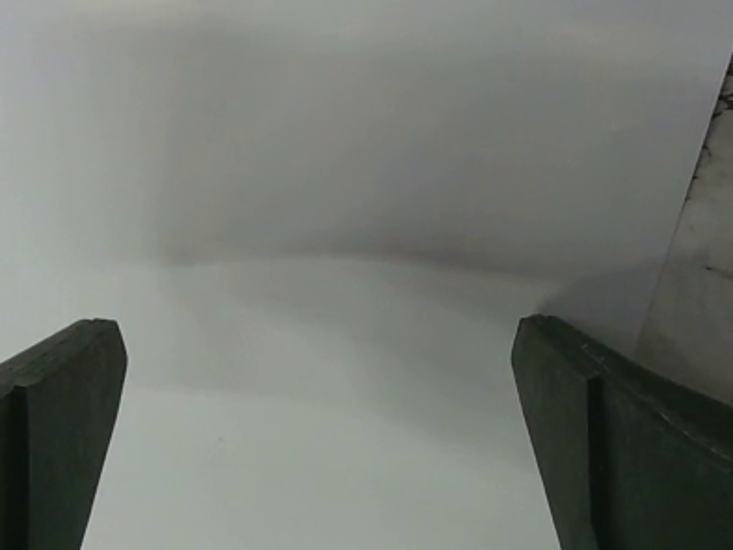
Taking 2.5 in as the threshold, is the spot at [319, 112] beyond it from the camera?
Yep.
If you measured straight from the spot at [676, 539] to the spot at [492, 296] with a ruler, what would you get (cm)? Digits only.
7.8
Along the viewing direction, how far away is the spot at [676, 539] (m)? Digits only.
0.083
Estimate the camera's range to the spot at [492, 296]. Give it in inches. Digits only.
6.1
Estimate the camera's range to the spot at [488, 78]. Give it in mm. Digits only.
131
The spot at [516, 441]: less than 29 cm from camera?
Yep.
